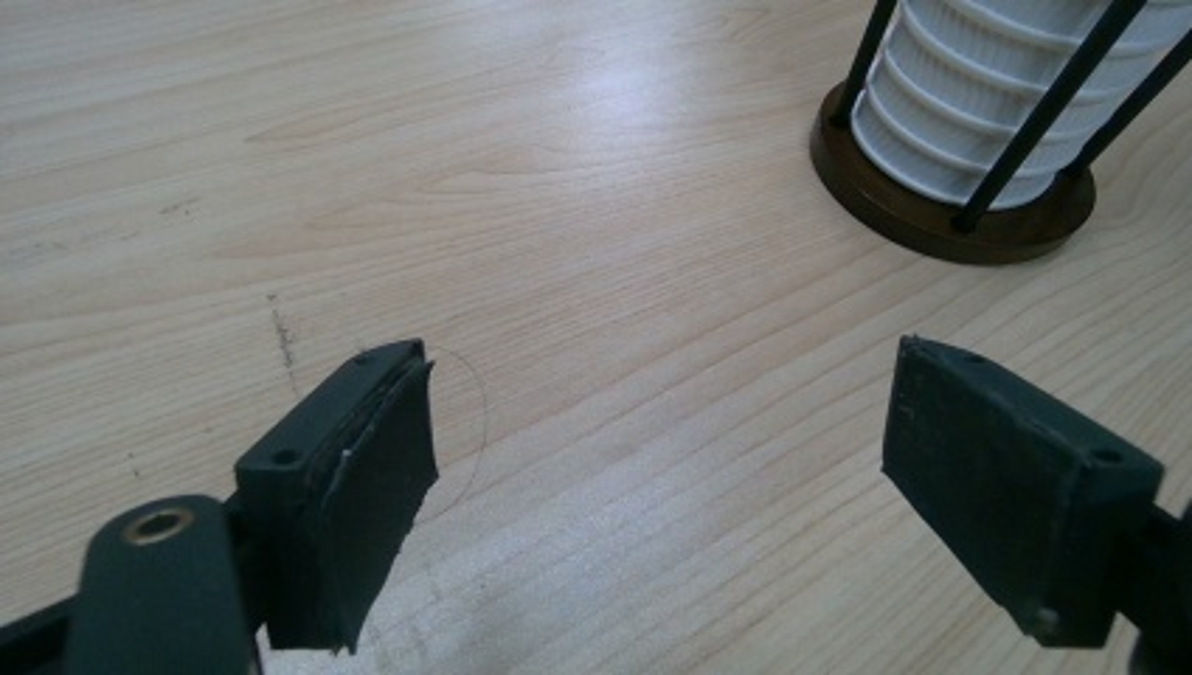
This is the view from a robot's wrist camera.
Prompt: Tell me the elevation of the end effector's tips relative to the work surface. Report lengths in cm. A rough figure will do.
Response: approximately 6 cm

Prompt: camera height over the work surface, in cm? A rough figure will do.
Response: approximately 16 cm

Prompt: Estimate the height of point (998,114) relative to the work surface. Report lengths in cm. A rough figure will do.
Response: approximately 5 cm

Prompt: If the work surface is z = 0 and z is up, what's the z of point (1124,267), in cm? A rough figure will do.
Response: approximately 0 cm

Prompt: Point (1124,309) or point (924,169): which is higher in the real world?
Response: point (924,169)

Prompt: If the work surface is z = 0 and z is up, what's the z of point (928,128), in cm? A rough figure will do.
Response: approximately 3 cm

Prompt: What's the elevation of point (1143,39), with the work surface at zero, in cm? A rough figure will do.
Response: approximately 7 cm

